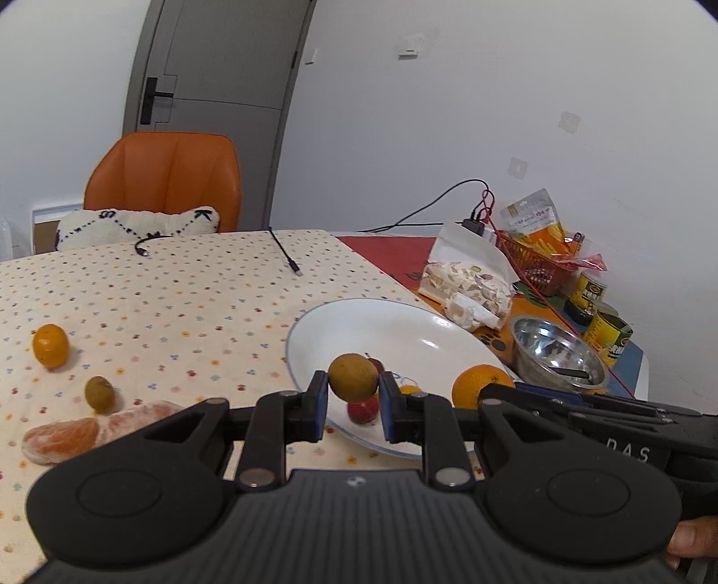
### distance camera pixel (301, 386)
Answer in millimetres. Roughly is fine.
223 mm

### depth of pixel (229, 201)
Answer in millimetres. Roughly is fine.
786 mm

### Compute the depth of pixel (283, 567) in camera coordinates. Answer in millimetres. Roughly is fine.
37 mm

### Give me the range from the camera to pixel (337, 35). Answer in millimetres. Roughly is fine.
1218 mm

### Depth check: is pixel (352, 312) in front of pixel (332, 186) from the camera's point of view?
yes

### Guess how far pixel (178, 298) is from the lens. Answer in millimetres. Roughly is fine.
345 mm

